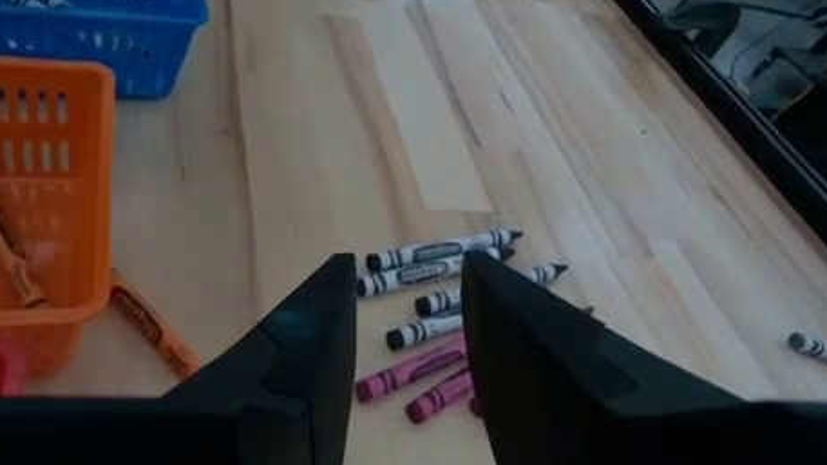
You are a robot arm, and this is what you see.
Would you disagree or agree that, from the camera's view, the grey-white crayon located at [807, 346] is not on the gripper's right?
Disagree

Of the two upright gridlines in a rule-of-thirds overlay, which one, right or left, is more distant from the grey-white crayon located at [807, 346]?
Left

